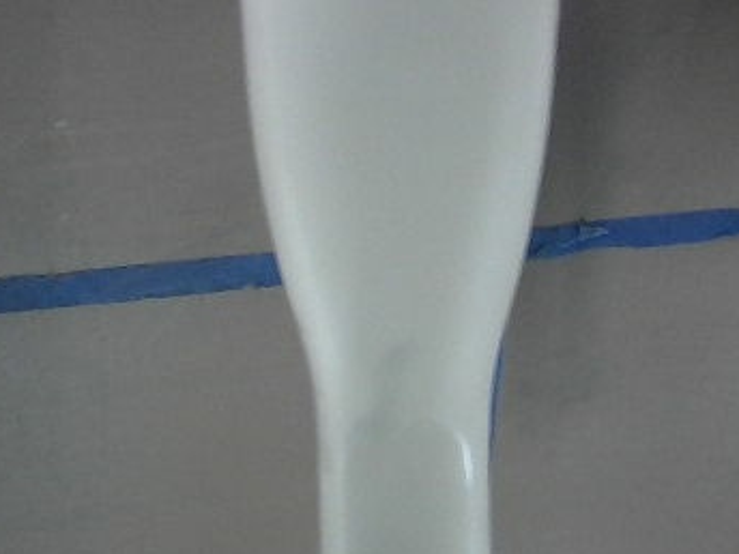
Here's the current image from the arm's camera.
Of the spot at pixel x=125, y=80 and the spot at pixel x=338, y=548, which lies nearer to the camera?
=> the spot at pixel x=338, y=548
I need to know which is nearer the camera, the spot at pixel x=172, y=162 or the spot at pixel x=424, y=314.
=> the spot at pixel x=424, y=314
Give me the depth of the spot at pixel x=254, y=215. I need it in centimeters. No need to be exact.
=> 26 centimetres
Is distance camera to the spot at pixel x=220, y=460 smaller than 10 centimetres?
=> no
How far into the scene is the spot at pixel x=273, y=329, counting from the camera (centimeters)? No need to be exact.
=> 28 centimetres
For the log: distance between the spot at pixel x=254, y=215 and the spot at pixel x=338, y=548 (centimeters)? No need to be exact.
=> 15 centimetres
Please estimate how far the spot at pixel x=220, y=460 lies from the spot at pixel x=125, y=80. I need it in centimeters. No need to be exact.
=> 11 centimetres
